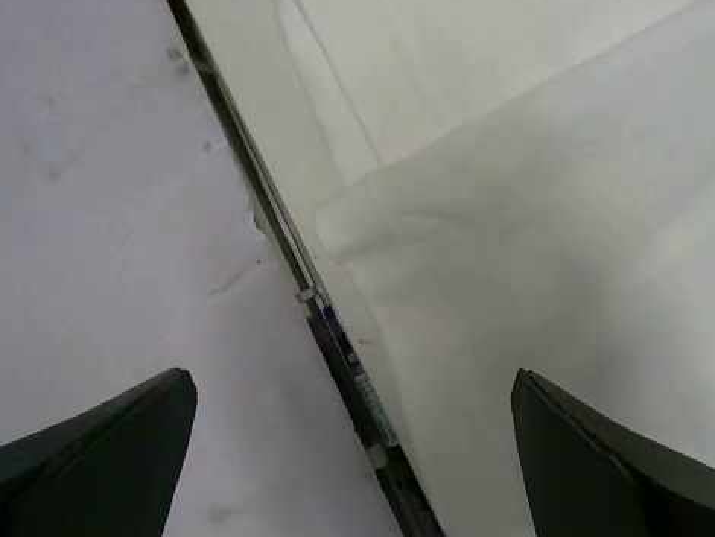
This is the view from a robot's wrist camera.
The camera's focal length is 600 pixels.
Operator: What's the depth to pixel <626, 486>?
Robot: 7.9 centimetres
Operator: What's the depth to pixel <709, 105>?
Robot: 15.2 centimetres
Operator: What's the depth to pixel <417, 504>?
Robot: 20.8 centimetres
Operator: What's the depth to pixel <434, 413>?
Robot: 19.7 centimetres
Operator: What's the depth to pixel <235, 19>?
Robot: 21.1 centimetres
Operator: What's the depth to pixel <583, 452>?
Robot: 9.5 centimetres
